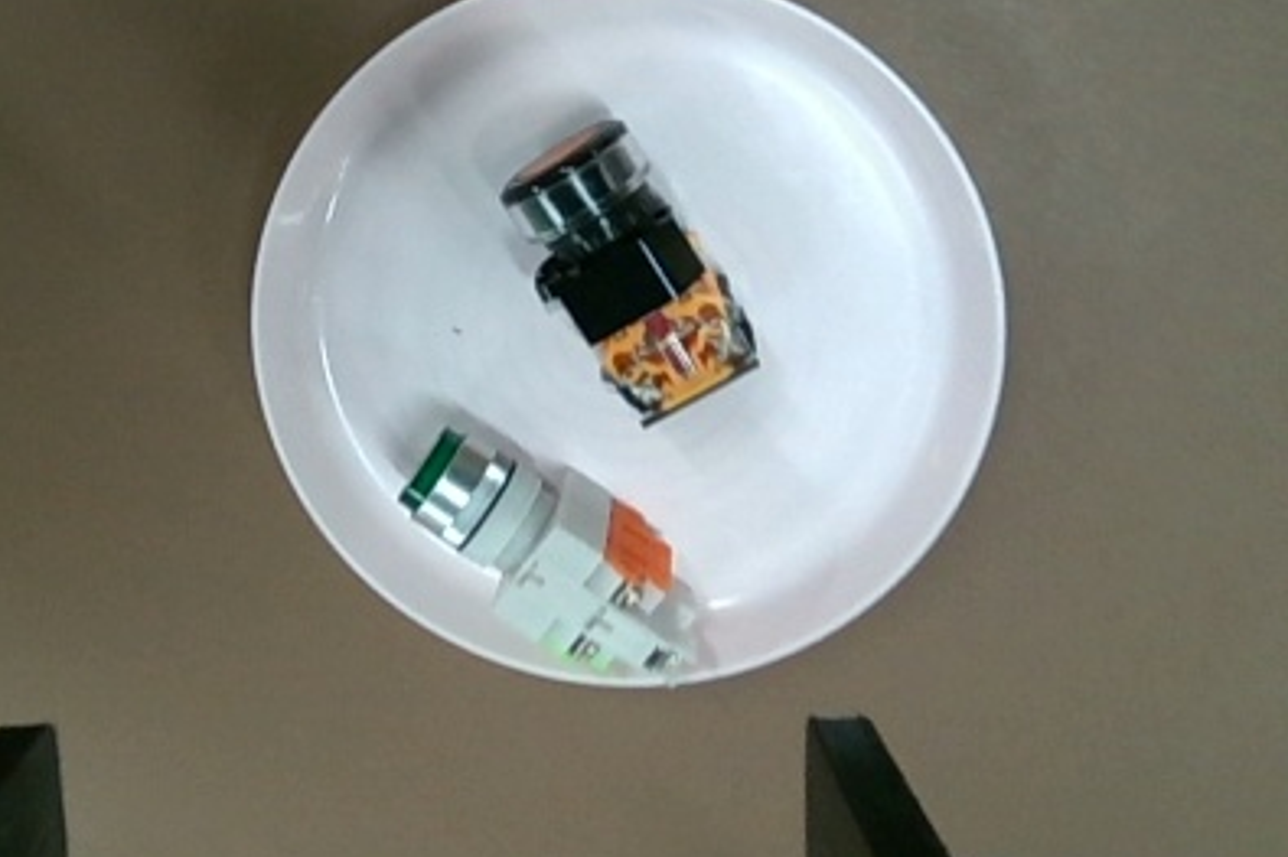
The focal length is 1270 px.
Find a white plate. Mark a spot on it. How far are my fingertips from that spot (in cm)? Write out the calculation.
Where the fingertips would meet: pixel (433, 741), depth ~ 16.4 cm
White plate: pixel (810, 480), depth ~ 32.8 cm
Forward = object depth - fingertip depth = 32.8 - 16.4 = 16.4 cm
Right of the fingertips ~ 8.7 cm
Down from the fingertips ~ -0.8 cm
Total distance = sqrt(forward**2 + right**2 + down**2) = sqrt(16.4**2 + 8.7**2 + (-0.8)**2) = 18.6 cm
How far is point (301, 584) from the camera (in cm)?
35.7
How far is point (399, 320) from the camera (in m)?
0.331
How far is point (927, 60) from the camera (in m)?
0.305
